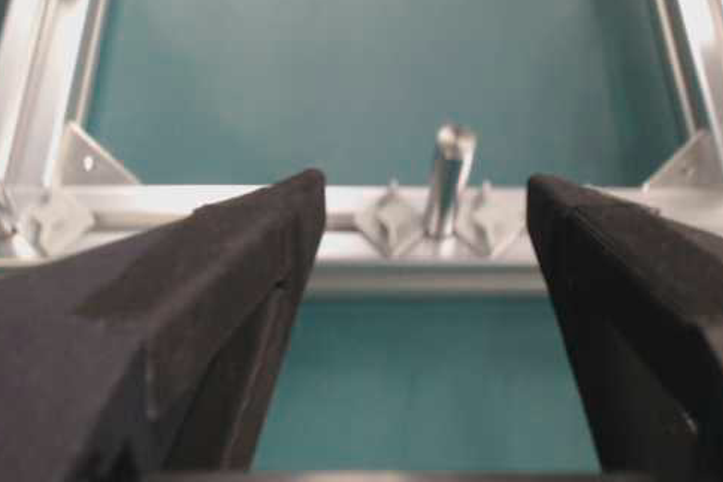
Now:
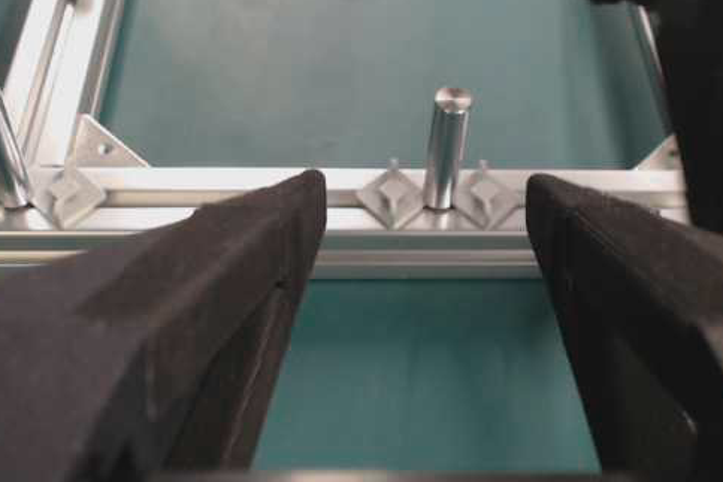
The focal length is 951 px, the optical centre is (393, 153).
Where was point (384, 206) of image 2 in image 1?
[383, 234]
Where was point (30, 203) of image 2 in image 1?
[15, 229]
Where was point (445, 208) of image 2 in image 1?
[447, 235]
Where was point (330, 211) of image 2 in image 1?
[328, 230]
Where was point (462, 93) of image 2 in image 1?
[465, 134]
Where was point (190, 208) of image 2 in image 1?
hidden
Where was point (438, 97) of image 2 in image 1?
[440, 135]
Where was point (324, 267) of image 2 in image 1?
[322, 290]
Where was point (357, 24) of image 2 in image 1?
[358, 10]
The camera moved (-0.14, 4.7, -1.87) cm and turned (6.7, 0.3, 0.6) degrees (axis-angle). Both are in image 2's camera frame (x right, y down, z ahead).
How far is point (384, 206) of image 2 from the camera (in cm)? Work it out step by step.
Same point in image 1: (383, 234)
Lens distortion: small
Corrected for the turn = (383, 234) rotated by (-6.7, -0.3, -0.6) degrees = (379, 348)
Disparity in y = 348 - 206 = 142 px
Pixels from centre = 348 - 153 = 195 px
Depth = (focal length * move down - pixels from centre * move ahead) / disparity = (951 * 4.7 - 195 * (-1.87)) / 142 = (4469.7 - (-364.65)) / 142 = 4834.35 / 142 = 34.0 cm
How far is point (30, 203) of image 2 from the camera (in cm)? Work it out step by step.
Same point in image 1: (15, 229)
Lens distortion: small
Corrected for the turn = (15, 229) rotated by (-6.7, -0.3, -0.6) degrees = (4, 347)
Disparity in y = 347 - 203 = 144 px
Pixels from centre = 347 - 153 = 194 px
Depth = (focal length * move down - pixels from centre * move ahead) / disparity = (951 * 4.7 - 194 * (-1.87)) / 144 = (4469.7 - (-362.78)) / 144 = 4832.48 / 144 = 33.6 cm
